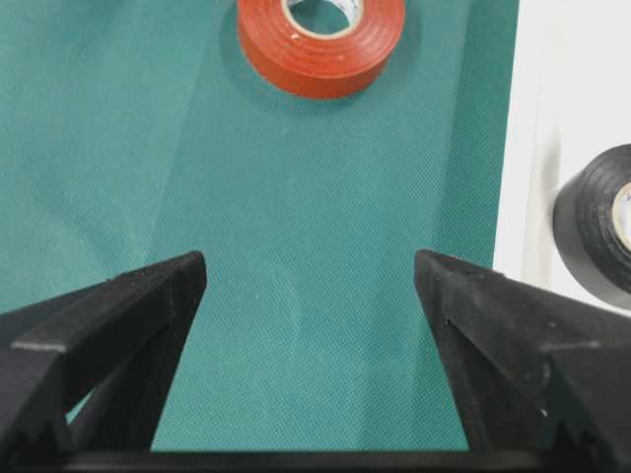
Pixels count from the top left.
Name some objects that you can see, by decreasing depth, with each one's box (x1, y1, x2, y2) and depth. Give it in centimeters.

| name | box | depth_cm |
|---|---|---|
| red tape roll | [238, 0, 405, 99] | 27.2 |
| black tape roll | [553, 145, 631, 308] | 26.4 |

